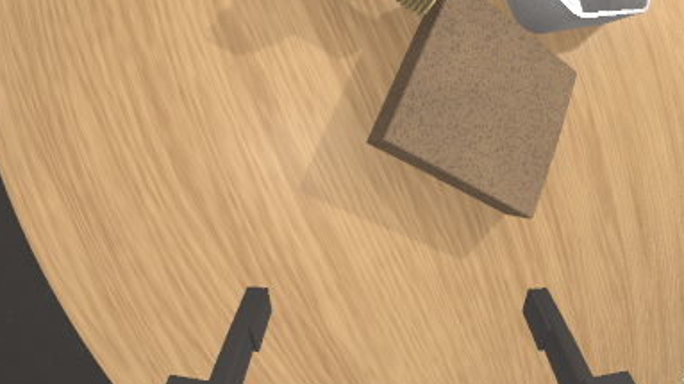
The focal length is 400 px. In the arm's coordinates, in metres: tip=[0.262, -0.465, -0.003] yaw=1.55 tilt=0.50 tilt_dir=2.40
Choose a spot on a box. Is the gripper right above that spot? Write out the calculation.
Box: at (477, 102)
Going straight down, the gripper lands at: (344, 258)
Offset right in the image: about 0.066 m
Offset up in the image: about 0.086 m
Image right, in the arm's axes = (cos(yaw), sin(yaw)) = (cos(1.55), sin(1.55)) = (0.021, 1.000)
Image up, in the arm's axes = (-sin(yaw), cos(yaw)) = (-1.000, 0.021)
Move = offset right * image right + offset up * image up = 0.066 * (0.021, 1.000) + 0.086 * (-1.000, 0.021) = (-0.085, 0.068) m
Target = tip + move = (0.262, -0.465) + (-0.085, 0.068) = (0.177, -0.397) m
Distance to move = sqrt((-0.085)^2 + 0.068^2) = 0.109 m
Lined up (within 0.02 m)? 0.109 >= 0.02, so no
